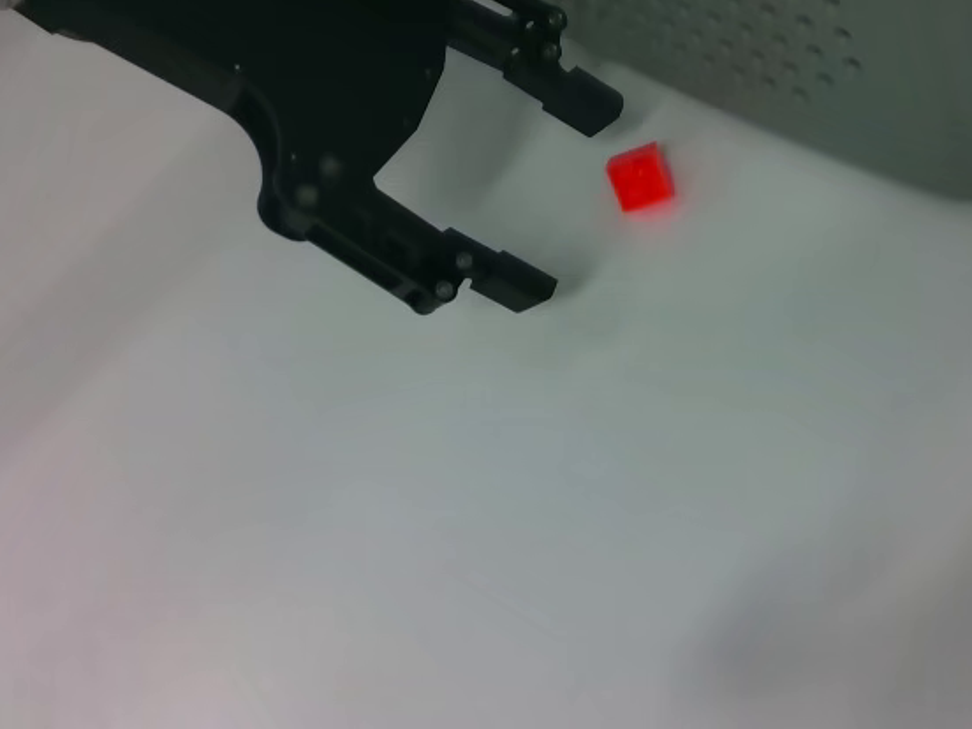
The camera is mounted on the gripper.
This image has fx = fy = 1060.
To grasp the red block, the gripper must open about 1.6 cm.
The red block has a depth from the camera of 31.6 cm.
